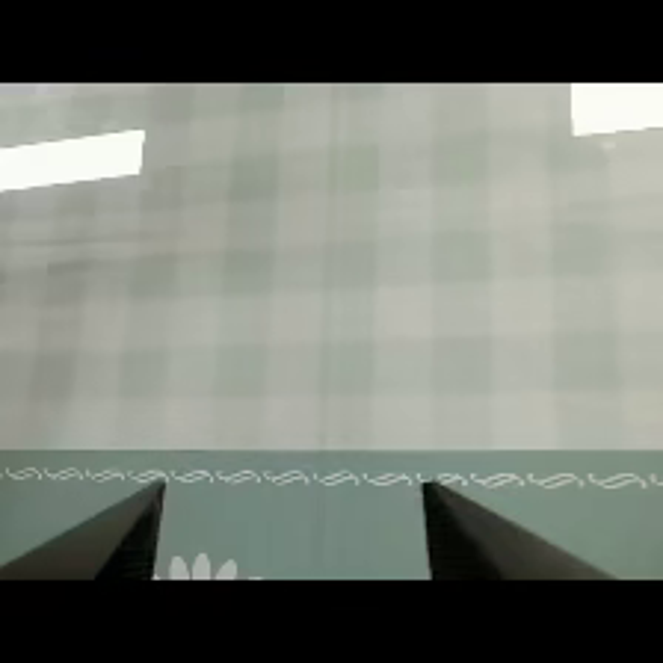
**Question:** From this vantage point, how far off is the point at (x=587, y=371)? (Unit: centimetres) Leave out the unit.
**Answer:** 44.3

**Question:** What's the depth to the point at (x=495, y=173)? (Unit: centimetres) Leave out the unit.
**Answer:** 48.7

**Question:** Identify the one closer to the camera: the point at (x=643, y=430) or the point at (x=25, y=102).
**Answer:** point at (x=643, y=430)

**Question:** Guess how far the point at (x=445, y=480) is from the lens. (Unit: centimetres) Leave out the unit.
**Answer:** 44.7

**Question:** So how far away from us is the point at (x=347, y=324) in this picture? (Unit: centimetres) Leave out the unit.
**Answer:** 49.0

